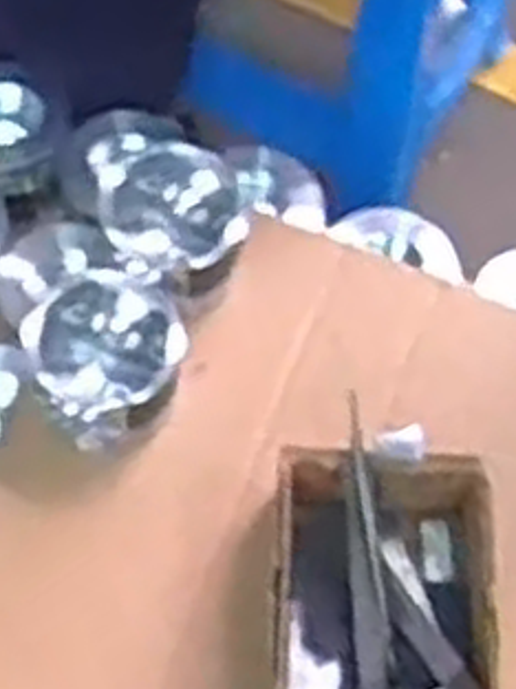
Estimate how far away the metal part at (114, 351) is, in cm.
119.8
